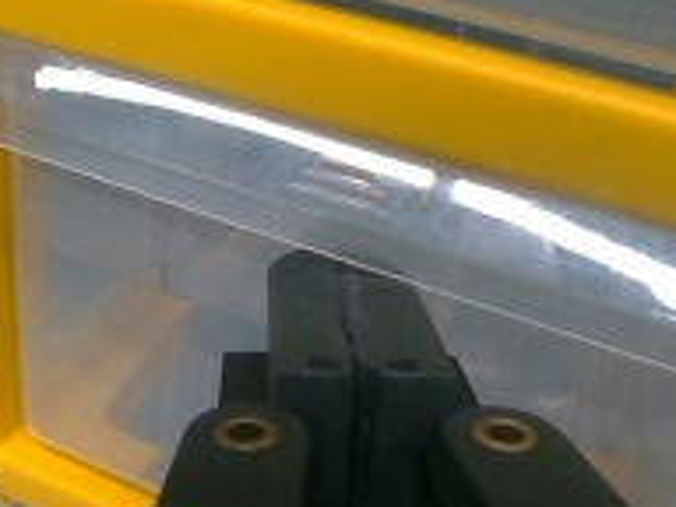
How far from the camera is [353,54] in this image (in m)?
0.089

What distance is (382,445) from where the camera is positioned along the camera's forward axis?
84mm

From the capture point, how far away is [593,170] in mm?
86

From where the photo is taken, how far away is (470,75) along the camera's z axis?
86 mm

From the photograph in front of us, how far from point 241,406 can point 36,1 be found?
61 mm

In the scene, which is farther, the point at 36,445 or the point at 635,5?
the point at 36,445

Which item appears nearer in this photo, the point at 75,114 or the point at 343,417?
the point at 343,417

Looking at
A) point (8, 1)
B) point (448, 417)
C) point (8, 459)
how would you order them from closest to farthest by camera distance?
point (448, 417) → point (8, 1) → point (8, 459)

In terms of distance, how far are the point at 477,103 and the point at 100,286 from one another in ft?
0.246

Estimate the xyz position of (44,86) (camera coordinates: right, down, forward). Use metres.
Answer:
(-0.042, -0.024, 0.106)

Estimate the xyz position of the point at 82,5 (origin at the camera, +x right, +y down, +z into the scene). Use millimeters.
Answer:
(-33, -32, 97)

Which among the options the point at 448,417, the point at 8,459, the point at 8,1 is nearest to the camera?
the point at 448,417

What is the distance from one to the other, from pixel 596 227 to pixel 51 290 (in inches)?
3.66

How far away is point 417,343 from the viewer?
3.60 inches

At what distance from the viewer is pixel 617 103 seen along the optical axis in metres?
0.083

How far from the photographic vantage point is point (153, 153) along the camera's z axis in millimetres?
106

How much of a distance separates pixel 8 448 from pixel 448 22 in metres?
0.117

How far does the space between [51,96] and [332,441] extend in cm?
6.3

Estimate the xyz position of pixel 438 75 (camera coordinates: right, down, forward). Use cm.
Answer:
(1.1, -1.9, 8.7)

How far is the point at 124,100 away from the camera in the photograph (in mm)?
103

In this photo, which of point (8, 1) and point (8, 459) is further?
point (8, 459)

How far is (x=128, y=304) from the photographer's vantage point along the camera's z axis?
0.119m

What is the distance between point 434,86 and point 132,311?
0.061 metres
